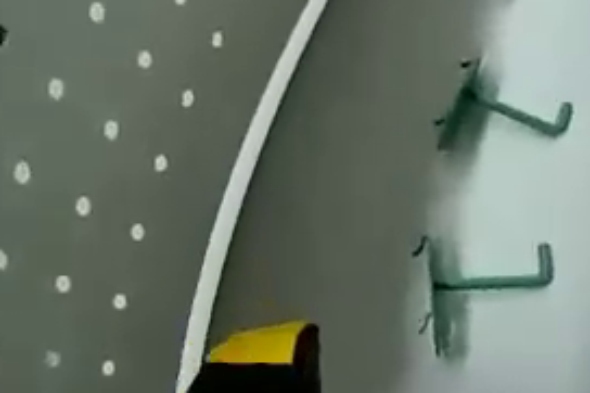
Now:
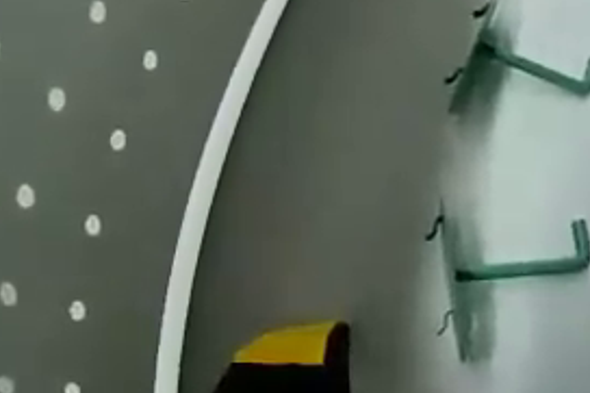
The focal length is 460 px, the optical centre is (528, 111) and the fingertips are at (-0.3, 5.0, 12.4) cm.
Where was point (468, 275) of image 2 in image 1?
[446, 286]
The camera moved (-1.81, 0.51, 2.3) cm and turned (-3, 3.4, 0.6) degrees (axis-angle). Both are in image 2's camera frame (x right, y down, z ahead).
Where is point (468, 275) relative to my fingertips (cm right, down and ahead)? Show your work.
Same point in image 1: (446, 286)
Lens distortion: noticeable, but triangulation still works here
Without the rotation = (446, 286) rotated by (3, -3.4, -0.6) degrees = (421, 262)
Disparity in x = 421 − 468 = -47 px
Pixels from centre = 421 − 528 = -107 px
Depth = (focal length × move right − pixels from centre × move ahead) ÷ disparity = (460 × (-1.81) − (-107) × 2.3) ÷ (-47) = (-832.6 − (-246.1)) ÷ (-47) = -586.5 ÷ (-47) = 12.5 cm
Right of the camera ≈ -1.7 cm
Down from the camera ≈ 4.7 cm
From the fingertips = (right, down, depth) − fingertips = (-1.7, 4.7, 12.5) − (-0.3, 5.0, 12.4) = (-1.4, -0.3, 0.1) cm
Between the fingers? yes
